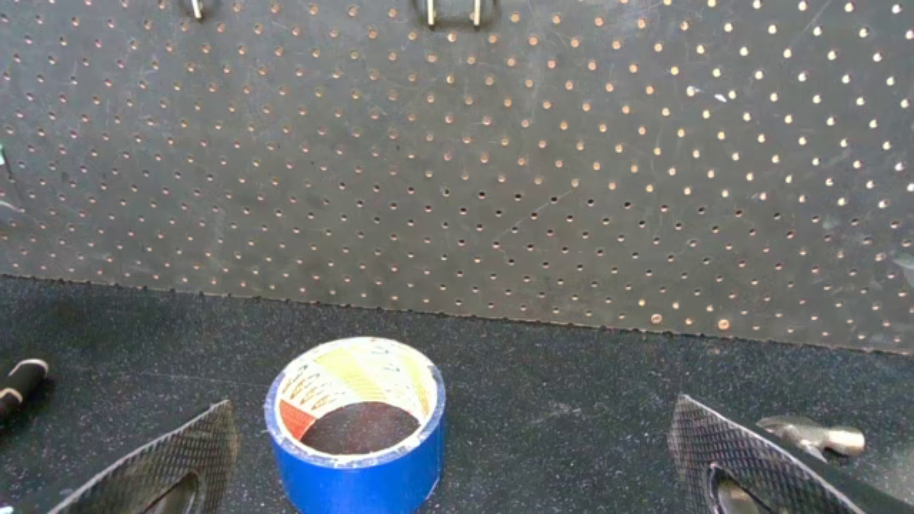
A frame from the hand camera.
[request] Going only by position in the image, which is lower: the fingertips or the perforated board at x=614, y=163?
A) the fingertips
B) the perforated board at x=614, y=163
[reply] A
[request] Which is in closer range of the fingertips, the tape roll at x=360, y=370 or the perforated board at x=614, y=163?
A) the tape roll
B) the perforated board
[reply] A
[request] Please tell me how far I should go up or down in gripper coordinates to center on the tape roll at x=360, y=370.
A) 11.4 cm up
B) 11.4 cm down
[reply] B
